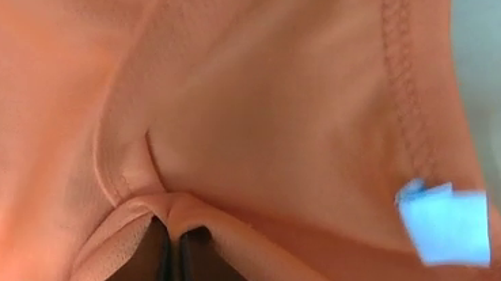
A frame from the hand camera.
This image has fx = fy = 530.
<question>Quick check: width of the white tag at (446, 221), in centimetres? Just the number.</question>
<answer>2.1</answer>
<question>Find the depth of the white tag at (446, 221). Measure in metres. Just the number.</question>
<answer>0.132</answer>
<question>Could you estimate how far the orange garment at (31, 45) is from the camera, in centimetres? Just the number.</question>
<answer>11.9</answer>
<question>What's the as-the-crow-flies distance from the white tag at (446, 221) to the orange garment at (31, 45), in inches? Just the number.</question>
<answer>4.3</answer>
